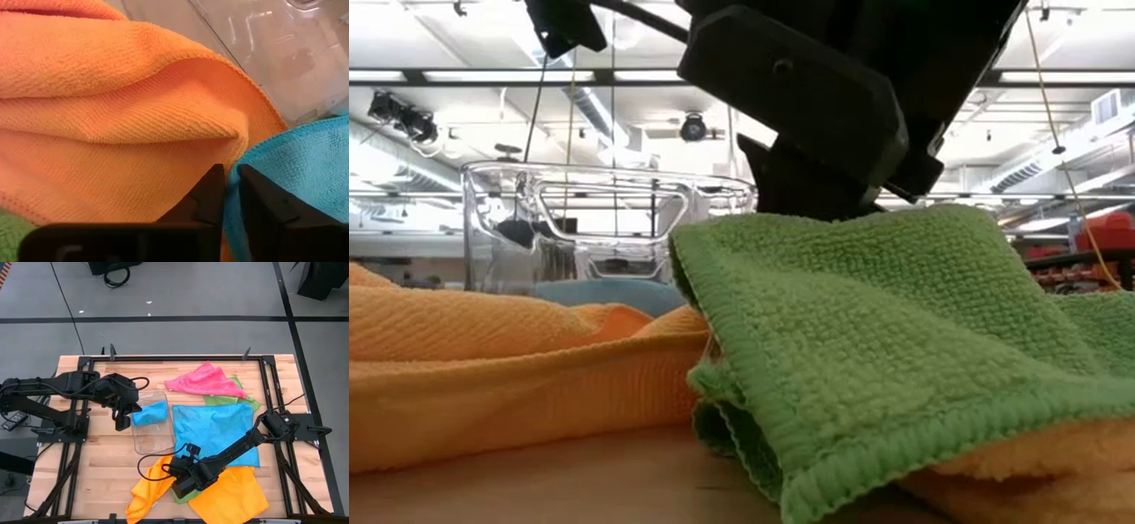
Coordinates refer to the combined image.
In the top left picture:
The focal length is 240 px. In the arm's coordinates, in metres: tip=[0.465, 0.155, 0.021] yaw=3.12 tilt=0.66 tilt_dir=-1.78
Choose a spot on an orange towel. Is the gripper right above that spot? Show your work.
Orange towel: at (111, 109)
Going straight down, the gripper lands at: (233, 172)
Gap right in the image ≈ -0.060 m
Gap up in the image ≈ 0.031 m
Image right, in the arm's axes = (cos(yaw), sin(yaw)) = (cos(3.12), sin(3.12)) = (-1.000, 0.022)
Image up, in the arm's axes = (-sin(yaw), cos(yaw)) = (-0.022, -1.000)
Move = gap right × image right + gap up × image up = -0.060 × (-1.000, 0.022) + 0.031 × (-0.022, -1.000) = (0.059, -0.032) m
New position = tip + move = (0.465, 0.155) + (0.059, -0.032) = (0.524, 0.123) m
Distance to move = √(0.059² + (-0.032)²) = 0.067 m
Lined up (within 0.02 m)? 0.067 ≥ 0.02, so no
